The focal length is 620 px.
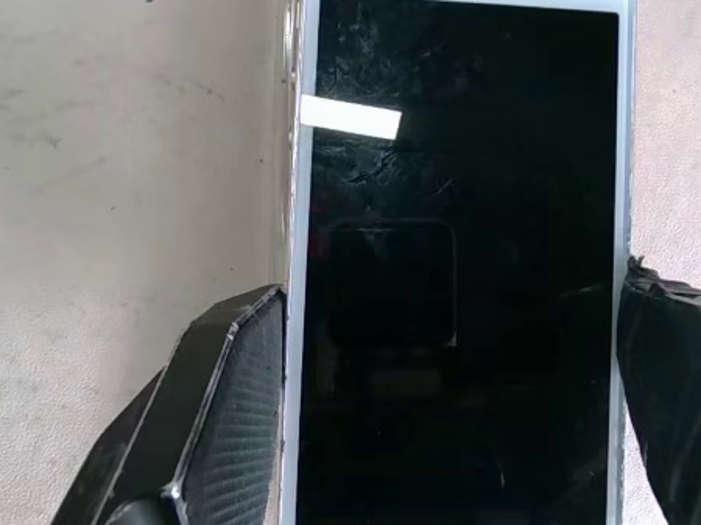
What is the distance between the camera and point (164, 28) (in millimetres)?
117

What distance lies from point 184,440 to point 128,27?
86mm

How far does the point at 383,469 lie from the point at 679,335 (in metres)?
0.048

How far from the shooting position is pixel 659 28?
116 millimetres

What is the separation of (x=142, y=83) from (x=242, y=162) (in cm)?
2.4

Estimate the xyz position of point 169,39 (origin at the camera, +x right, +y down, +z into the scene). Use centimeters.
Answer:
(-3.4, -4.2, 11.7)

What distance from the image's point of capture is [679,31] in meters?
0.116

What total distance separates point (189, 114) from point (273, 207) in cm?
2.4

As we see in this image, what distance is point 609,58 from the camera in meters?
0.100

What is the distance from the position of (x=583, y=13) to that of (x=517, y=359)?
59mm

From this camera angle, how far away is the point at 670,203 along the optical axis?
0.115m

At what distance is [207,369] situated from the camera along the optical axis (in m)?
0.070

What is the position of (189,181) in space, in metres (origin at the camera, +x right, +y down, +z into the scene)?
(-0.030, -0.015, 0.117)

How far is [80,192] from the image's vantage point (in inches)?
4.59

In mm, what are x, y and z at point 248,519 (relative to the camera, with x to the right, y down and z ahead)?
(-13, 32, 79)

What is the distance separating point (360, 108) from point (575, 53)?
1.47 inches

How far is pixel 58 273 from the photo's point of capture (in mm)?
116

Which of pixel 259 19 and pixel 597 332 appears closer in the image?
pixel 597 332

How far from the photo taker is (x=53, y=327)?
0.378ft
